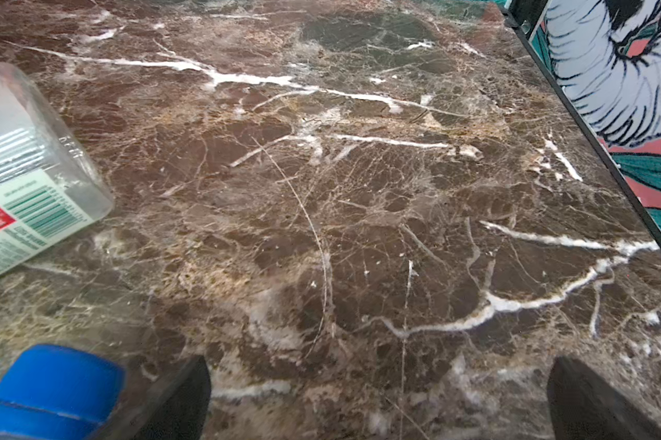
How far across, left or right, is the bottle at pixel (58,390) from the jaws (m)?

Best guess: 0.093 m left.

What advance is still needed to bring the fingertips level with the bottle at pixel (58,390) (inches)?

Approx. 0.2 in.

